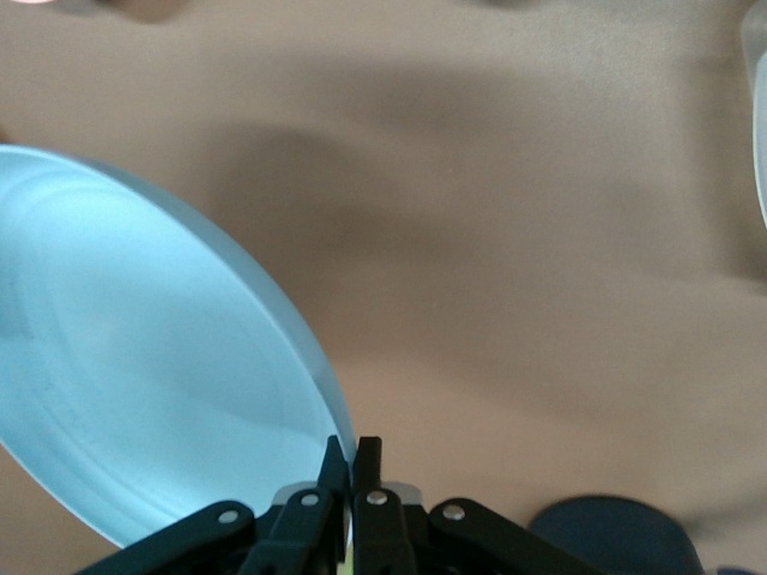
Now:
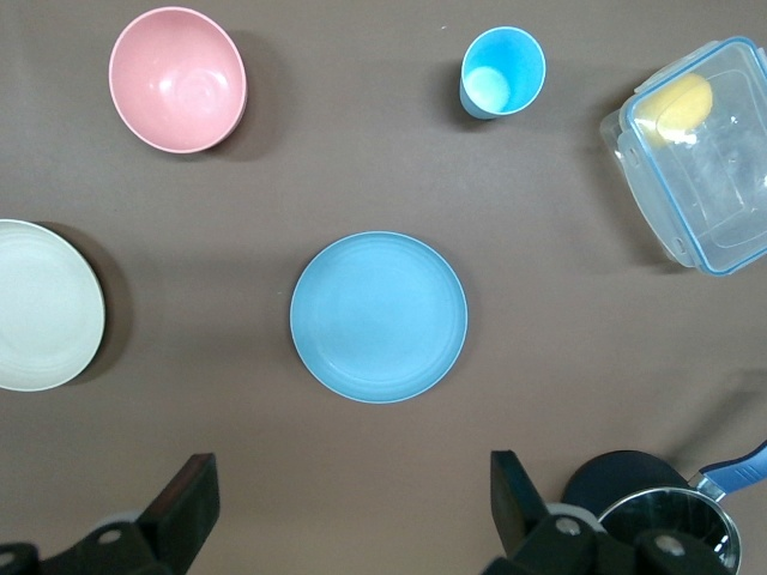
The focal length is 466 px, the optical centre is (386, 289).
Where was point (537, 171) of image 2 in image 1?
[597, 95]
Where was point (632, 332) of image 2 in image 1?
[687, 366]
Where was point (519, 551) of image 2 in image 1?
on the gripper
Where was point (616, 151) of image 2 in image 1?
[752, 78]
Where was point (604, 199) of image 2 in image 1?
[706, 159]
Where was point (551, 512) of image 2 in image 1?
on the gripper
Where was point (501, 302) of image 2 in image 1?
[497, 288]
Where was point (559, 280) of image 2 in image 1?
[591, 274]
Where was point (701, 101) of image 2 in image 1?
out of view
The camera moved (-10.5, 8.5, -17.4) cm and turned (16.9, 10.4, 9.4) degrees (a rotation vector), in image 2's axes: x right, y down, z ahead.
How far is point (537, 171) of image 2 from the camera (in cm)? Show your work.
Match in image 1: (597, 95)
Lens distortion: small
With the camera's turn undone = (597, 95) rotated by (-16.9, -10.4, -9.4) degrees = (471, 228)
Shift in x = 471 - 537 = -66 px
Pixels from centre = 471 - 386 = 85 px
Depth = (focal length * move right - pixels from centre * move ahead) / shift = (466 * (-10.5) - 85 * (-17.4)) / (-66) = (-4893 - (-1479)) / (-66) = -3414 / (-66) = 51.7 cm
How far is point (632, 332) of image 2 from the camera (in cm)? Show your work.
Match in image 1: (687, 366)
Lens distortion: small
With the camera's turn undone = (687, 366) rotated by (-16.9, -10.4, -9.4) degrees = (615, 458)
Shift in y = 458 - 332 = 126 px
Pixels from centre = 458 - 289 = 169 px
Depth = (focal length * move down - pixels from centre * move ahead) / shift = (466 * 8.5 - 169 * (-17.4)) / 126 = (3961 - (-2940.6)) / 126 = 6901.6 / 126 = 54.8 cm
